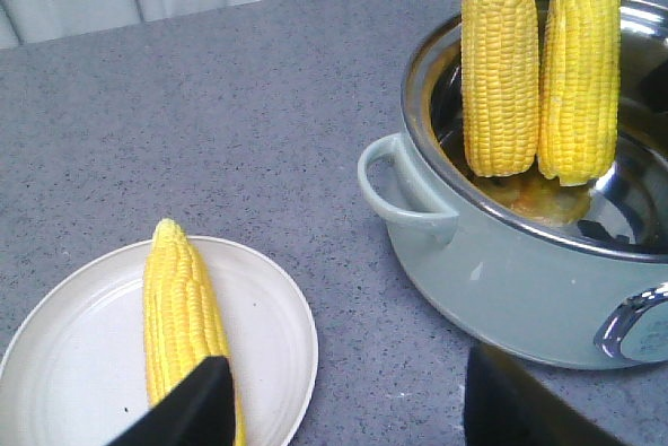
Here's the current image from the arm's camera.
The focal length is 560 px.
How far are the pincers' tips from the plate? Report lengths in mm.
The plate is 318 millimetres away.

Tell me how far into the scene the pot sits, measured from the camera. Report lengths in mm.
Around 282 millimetres.

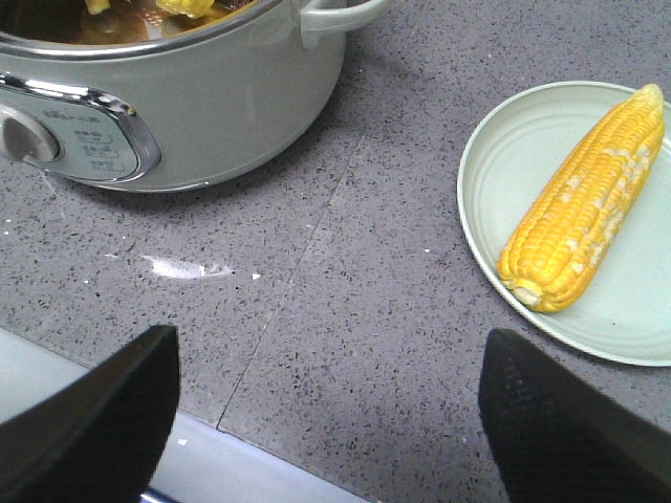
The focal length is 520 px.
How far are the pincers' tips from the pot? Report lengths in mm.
The pot is 184 millimetres away.

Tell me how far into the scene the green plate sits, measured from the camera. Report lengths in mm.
Around 310 millimetres.

